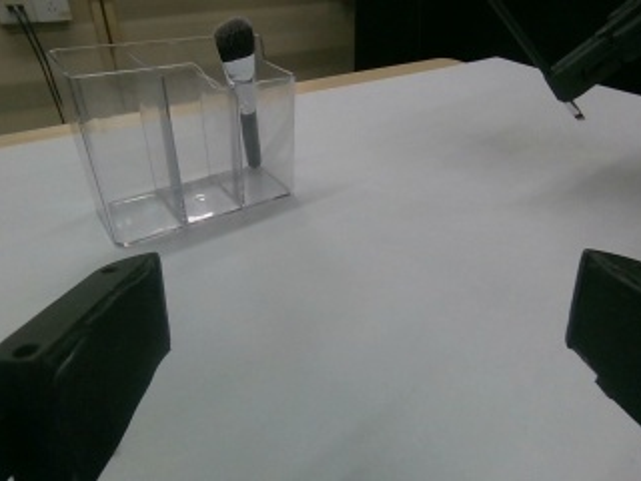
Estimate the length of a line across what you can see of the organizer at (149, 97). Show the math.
Physical span ≈ 12.8 cm
Opposite edges: (80, 150), (294, 88)
Span in the image = √((294 − 80)² + (150 − 88)²) = 223 px
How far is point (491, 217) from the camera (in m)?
0.309
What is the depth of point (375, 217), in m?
0.302
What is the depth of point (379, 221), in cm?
29.8
